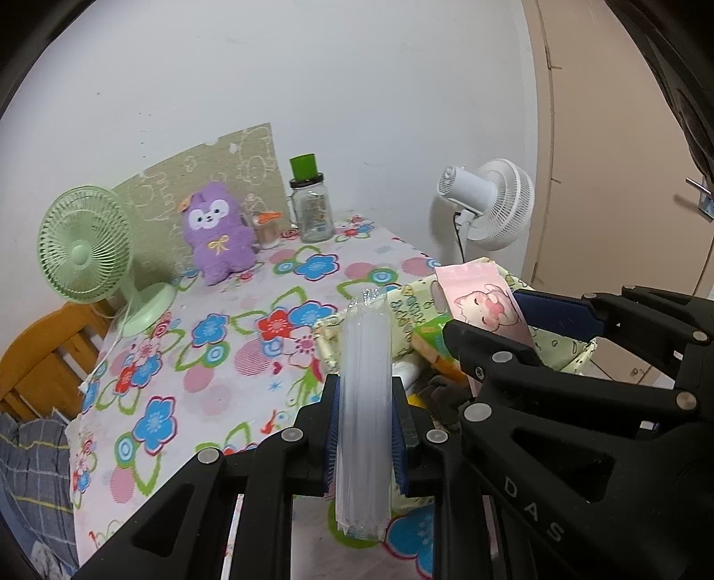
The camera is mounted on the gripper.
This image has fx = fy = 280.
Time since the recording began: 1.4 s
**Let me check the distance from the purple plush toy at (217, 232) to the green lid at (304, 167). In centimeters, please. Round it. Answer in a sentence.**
The Euclidean distance from the purple plush toy at (217, 232) to the green lid at (304, 167) measures 22 cm.

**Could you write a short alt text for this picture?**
A black gripper holds a clear plastic bundle above a table with a colorful floral cover.

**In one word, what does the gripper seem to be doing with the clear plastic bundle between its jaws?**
Holding

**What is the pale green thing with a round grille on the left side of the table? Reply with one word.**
Fan

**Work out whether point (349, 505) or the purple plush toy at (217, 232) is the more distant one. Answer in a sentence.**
Of point (349, 505) and the purple plush toy at (217, 232), the more remote from the camera is the purple plush toy at (217, 232).

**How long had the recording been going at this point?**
The recording had been going for 1.4 seconds.

